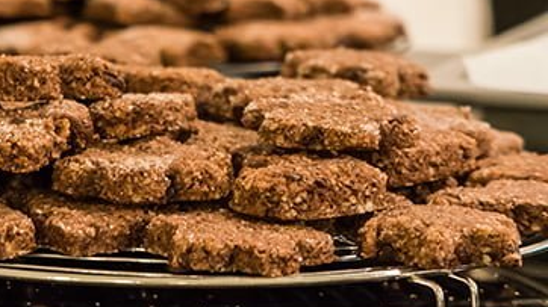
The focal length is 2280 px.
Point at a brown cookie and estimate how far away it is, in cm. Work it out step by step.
Location: (235, 244)
Edges: (146, 236), (333, 253)
Size in pixels = √((333 - 146)² + (253 - 236)²) = 188 px
Physical size ≈ 5.7 cm
Distance from the camera = focal length × physical size / size in pixels = 2280 × 5.7 / 188 = 69.1 cm
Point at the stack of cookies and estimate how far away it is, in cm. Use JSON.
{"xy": [143, 159], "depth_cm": 72.2}
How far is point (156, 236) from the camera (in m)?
0.704
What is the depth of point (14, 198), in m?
0.733
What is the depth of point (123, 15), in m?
1.179
